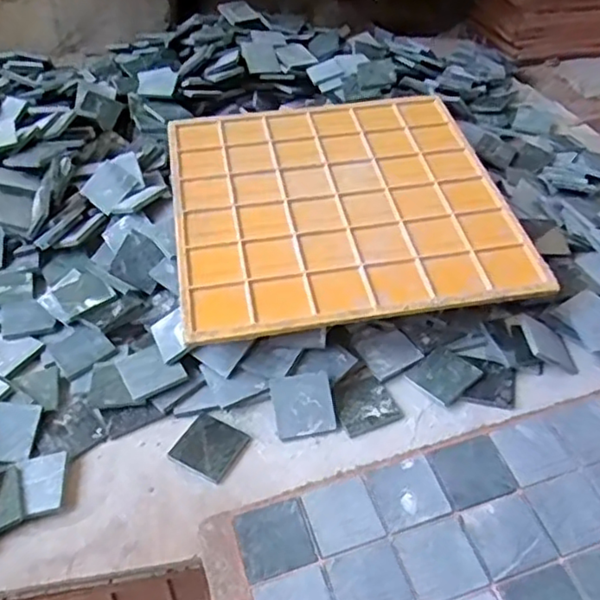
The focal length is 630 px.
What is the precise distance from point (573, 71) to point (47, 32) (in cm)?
91.3

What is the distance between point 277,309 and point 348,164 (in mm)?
204

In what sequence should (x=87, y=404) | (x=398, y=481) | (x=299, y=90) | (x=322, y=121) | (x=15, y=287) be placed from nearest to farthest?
1. (x=398, y=481)
2. (x=87, y=404)
3. (x=15, y=287)
4. (x=322, y=121)
5. (x=299, y=90)

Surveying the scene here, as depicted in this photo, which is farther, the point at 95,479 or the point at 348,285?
the point at 348,285

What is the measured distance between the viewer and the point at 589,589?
41.5 cm

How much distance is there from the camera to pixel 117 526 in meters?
0.462

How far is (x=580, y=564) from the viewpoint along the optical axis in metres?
0.424

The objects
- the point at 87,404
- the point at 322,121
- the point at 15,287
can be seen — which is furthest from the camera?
the point at 322,121

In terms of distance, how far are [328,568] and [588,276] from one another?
1.268ft

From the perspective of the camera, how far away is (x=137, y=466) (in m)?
0.500

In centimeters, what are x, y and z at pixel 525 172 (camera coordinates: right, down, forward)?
(28.0, -15.8, 77.7)

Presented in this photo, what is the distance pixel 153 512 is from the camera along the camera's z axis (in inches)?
18.42

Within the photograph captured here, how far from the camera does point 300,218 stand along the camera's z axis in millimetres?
598

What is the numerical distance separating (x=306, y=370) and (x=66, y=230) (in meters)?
0.297

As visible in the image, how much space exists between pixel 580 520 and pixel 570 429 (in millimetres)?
72

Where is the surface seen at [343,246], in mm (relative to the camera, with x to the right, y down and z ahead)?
(40, -49, 572)

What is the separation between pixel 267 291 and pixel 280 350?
52 millimetres

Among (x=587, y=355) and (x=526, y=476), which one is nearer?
(x=526, y=476)

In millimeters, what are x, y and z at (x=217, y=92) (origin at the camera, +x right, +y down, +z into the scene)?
(-112, -282, 852)

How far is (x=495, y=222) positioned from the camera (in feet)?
1.928

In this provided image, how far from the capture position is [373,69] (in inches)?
32.53

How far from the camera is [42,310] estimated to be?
0.612 meters

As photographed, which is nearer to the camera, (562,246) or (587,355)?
(587,355)
